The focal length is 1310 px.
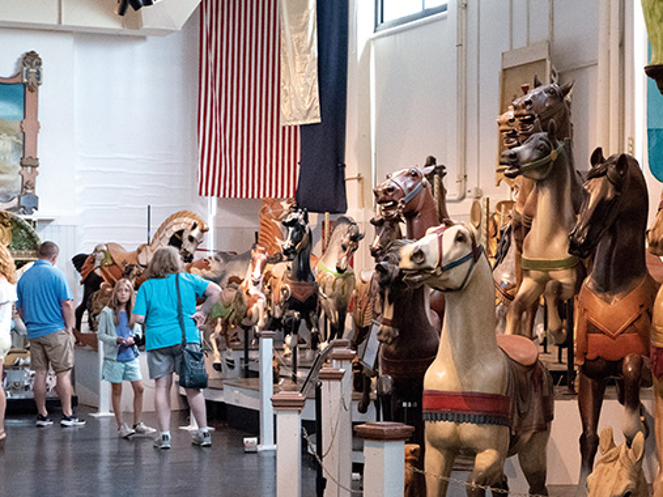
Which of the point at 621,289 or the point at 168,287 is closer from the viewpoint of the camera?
the point at 621,289

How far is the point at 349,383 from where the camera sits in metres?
7.32

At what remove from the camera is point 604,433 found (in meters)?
4.62

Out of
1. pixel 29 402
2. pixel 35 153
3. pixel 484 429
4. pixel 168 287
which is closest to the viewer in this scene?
pixel 484 429

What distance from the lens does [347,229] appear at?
36.8 feet

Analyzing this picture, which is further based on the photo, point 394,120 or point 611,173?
point 394,120

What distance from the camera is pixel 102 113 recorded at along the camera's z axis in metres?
19.1

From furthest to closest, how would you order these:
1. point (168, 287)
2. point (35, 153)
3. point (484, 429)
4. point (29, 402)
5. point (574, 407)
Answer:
point (35, 153)
point (29, 402)
point (168, 287)
point (574, 407)
point (484, 429)

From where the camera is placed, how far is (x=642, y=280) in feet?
17.5

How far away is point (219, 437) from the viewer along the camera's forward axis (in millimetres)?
12211

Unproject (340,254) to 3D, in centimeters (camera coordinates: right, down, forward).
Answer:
(8, 5, 1171)

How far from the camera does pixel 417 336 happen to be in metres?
5.35

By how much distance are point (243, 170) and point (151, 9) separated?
2.56 m

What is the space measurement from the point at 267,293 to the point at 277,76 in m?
6.39

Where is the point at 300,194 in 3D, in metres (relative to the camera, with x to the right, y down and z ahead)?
(-0.41, -0.71, 17.16)

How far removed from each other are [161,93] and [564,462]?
45.0 feet

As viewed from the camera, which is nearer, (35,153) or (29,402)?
(29,402)

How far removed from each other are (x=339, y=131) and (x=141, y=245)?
3.11 meters

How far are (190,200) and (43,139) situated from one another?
2.30 meters

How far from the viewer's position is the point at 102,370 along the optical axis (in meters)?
12.9

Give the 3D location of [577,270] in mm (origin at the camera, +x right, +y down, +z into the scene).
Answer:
(1144, 100, 6060)

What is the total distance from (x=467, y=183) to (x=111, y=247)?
6.01 metres

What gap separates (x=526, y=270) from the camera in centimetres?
619
